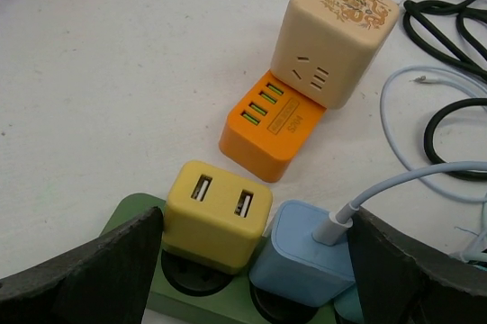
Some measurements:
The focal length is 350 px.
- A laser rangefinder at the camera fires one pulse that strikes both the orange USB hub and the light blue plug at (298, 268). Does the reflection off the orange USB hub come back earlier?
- No.
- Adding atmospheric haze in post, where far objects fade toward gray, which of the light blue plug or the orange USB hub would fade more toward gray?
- The orange USB hub.
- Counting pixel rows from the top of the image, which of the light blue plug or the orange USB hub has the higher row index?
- The light blue plug.
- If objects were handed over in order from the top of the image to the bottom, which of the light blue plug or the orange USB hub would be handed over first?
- The orange USB hub.
